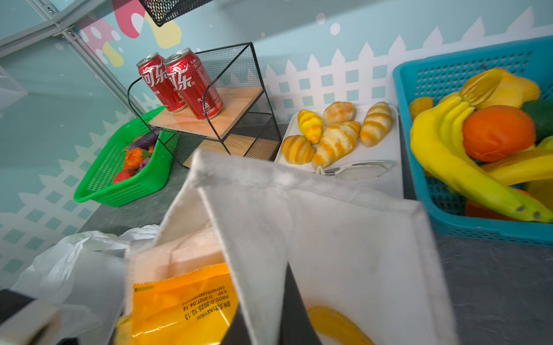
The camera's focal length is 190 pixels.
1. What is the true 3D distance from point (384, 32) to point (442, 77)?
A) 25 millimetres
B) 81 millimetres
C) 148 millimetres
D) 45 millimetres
C
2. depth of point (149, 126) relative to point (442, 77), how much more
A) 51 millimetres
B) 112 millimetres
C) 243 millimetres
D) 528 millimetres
B
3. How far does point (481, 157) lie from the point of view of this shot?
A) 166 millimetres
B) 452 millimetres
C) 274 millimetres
C
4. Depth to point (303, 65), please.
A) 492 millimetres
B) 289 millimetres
A
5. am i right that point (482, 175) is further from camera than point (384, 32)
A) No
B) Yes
A
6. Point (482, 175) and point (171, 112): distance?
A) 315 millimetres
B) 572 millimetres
B
